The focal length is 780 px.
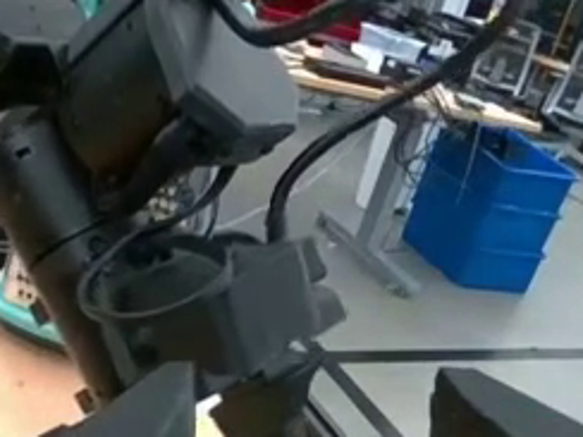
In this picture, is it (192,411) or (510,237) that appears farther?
(510,237)

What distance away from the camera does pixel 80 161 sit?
0.941 feet

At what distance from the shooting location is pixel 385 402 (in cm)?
226.9

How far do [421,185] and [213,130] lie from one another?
3269mm

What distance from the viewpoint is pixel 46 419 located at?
0.465 m

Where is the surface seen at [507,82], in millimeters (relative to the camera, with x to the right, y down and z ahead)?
(1464, -924, 5442)

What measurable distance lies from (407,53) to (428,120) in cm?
26.5

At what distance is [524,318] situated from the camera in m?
3.187

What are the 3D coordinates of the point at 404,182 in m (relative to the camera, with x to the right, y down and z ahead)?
(0.471, -0.147, 3.312)

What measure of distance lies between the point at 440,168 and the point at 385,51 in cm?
65.4

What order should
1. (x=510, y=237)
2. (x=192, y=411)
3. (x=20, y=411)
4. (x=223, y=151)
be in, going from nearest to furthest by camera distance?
(x=192, y=411), (x=223, y=151), (x=20, y=411), (x=510, y=237)

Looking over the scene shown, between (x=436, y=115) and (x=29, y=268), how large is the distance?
8.860ft

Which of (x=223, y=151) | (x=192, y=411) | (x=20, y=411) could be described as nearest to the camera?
(x=192, y=411)

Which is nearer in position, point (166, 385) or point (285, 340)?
point (166, 385)

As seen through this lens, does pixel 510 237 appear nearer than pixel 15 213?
No

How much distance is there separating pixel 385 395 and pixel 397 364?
0.216m

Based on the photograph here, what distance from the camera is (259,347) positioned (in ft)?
0.871

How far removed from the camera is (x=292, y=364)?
0.318m

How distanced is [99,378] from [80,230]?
5.7 cm

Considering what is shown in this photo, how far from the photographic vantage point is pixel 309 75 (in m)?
2.553

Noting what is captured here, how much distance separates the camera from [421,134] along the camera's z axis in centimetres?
324.4

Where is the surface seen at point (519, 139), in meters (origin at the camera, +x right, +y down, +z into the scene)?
(0.945, -0.325, 3.320)

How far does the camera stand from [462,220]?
3280 mm
